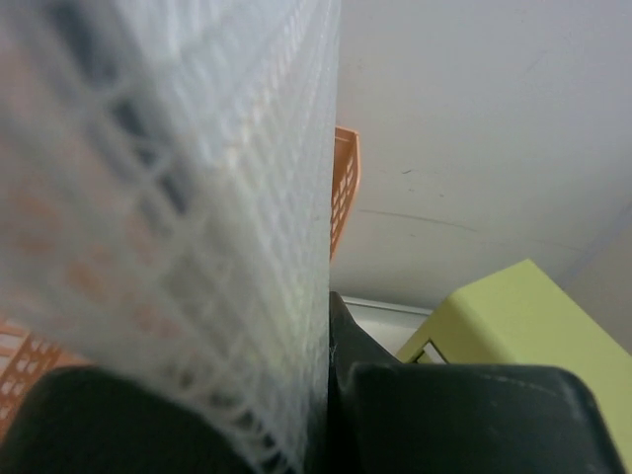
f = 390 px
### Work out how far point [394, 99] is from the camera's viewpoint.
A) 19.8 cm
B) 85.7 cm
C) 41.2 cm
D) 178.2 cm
C

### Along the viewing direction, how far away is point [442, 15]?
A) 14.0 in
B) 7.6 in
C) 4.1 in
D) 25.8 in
A

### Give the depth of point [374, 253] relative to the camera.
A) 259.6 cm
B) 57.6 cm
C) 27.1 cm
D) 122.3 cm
B

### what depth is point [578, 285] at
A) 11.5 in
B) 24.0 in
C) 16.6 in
B

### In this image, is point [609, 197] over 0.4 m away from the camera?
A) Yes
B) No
A

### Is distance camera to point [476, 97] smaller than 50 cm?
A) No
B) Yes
B

